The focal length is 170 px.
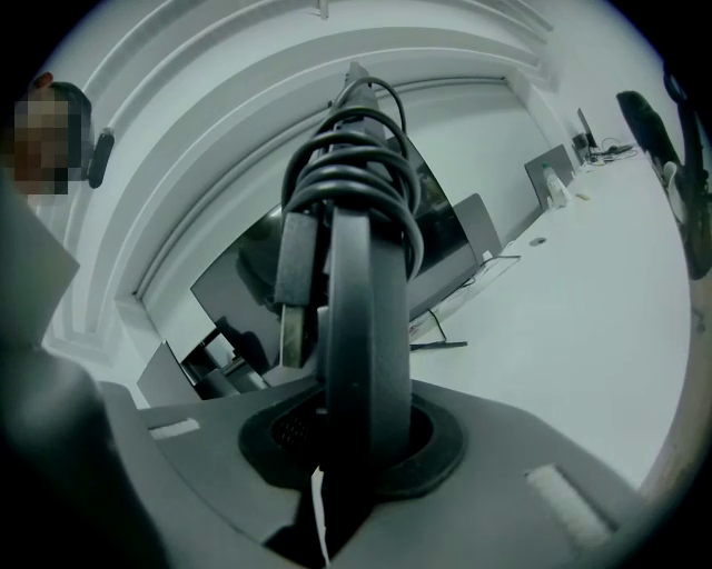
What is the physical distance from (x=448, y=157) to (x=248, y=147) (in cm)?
103.2

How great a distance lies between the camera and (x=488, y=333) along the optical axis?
30.7 centimetres

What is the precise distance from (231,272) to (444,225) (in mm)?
492

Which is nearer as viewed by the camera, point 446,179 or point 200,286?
point 200,286

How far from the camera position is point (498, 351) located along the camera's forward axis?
0.841ft

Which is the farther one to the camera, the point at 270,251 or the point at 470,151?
the point at 470,151

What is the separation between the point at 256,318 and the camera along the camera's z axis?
352 millimetres

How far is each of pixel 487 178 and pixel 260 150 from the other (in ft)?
4.031

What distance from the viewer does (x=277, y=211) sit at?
315mm

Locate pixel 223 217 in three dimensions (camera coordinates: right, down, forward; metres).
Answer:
(-0.698, -0.361, 0.707)

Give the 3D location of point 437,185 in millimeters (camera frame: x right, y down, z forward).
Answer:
(182, -227, 323)

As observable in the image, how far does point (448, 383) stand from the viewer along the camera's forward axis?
10.75 inches

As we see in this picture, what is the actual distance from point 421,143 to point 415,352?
97.3 centimetres

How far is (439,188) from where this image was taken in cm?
32.4

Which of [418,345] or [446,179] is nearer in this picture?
[418,345]

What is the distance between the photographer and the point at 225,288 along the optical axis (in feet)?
1.092

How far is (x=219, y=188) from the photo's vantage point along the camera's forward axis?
0.660 meters
